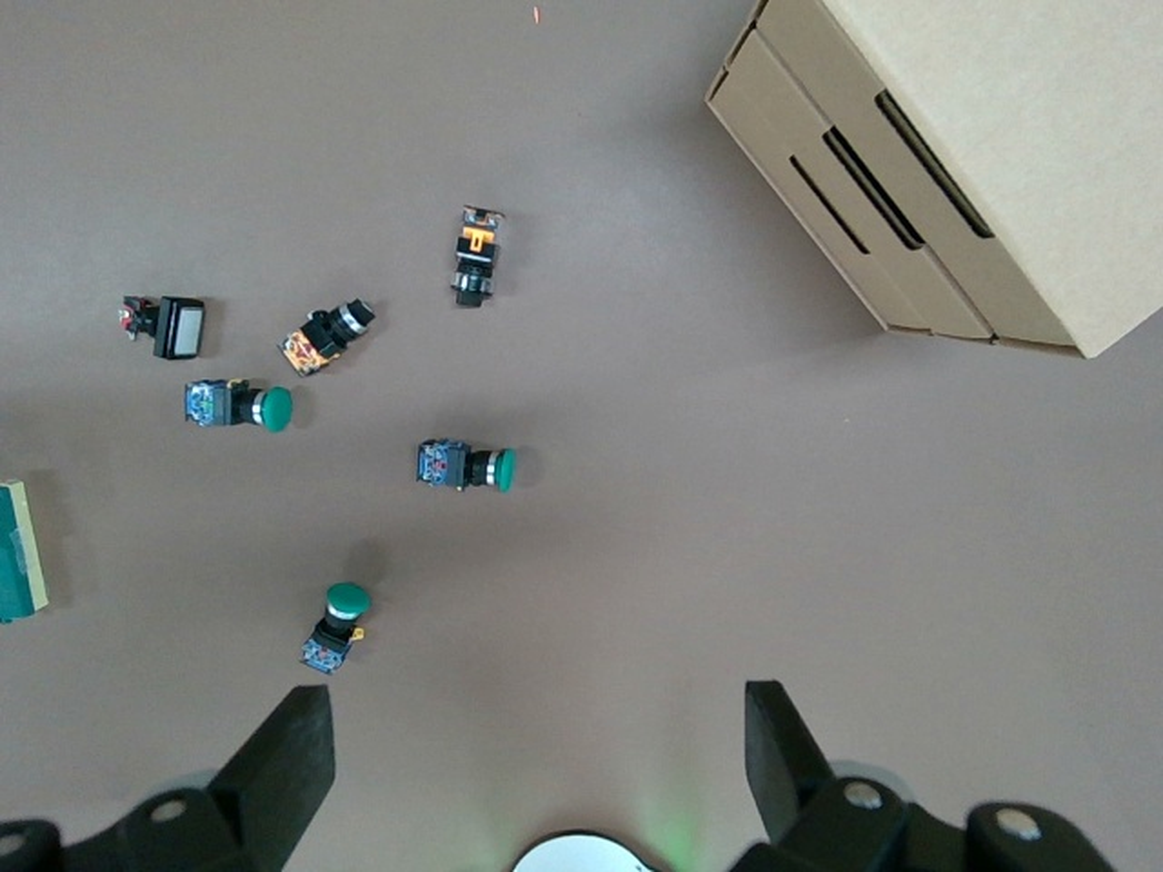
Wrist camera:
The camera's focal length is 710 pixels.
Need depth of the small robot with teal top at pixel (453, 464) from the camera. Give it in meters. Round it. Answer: 0.59
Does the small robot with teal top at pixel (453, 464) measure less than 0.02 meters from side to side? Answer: No.
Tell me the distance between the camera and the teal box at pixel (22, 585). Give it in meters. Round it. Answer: 0.62
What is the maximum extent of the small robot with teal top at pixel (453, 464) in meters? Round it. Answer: 0.08
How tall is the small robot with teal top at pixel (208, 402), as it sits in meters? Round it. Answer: 0.03
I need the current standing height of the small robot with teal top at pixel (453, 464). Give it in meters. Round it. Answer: 0.03
